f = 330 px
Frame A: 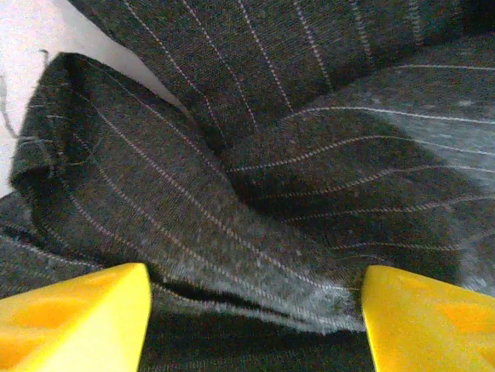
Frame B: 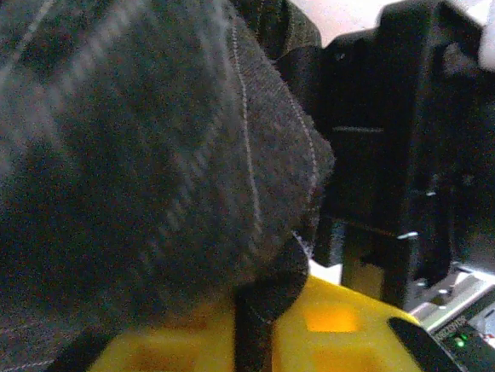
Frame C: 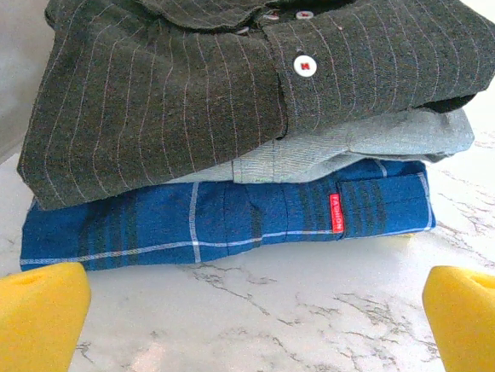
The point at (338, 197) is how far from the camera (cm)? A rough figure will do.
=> 23 centimetres
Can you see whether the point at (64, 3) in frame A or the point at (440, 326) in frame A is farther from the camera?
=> the point at (64, 3) in frame A
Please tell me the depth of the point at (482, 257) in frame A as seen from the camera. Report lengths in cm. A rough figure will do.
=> 9 centimetres
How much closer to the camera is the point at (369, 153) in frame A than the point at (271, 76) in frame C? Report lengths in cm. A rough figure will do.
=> 7 centimetres
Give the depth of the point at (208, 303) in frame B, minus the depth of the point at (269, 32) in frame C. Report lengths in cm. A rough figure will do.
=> -11 centimetres
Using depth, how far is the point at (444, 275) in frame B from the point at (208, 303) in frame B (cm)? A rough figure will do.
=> 6 centimetres
